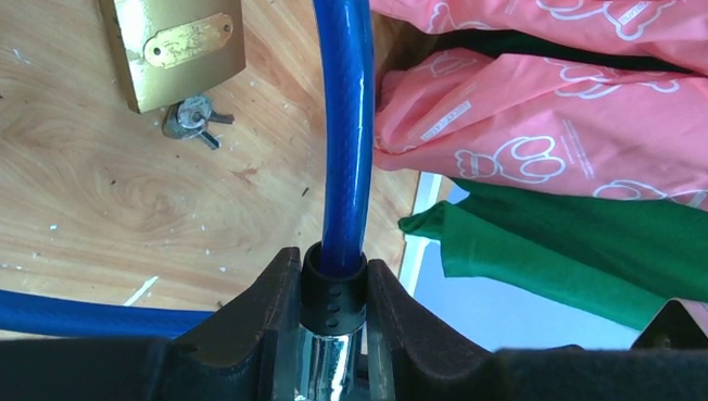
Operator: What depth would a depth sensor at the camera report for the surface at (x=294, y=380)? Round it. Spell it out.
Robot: Thirteen centimetres
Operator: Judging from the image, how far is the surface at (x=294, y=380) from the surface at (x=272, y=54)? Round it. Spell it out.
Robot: Twenty-one centimetres
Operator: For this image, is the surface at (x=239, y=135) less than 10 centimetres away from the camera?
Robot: No
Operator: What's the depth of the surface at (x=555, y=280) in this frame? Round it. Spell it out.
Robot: Thirty centimetres
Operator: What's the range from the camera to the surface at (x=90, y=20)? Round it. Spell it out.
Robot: Eighteen centimetres
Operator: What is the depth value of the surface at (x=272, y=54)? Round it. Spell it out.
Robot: Twenty-eight centimetres
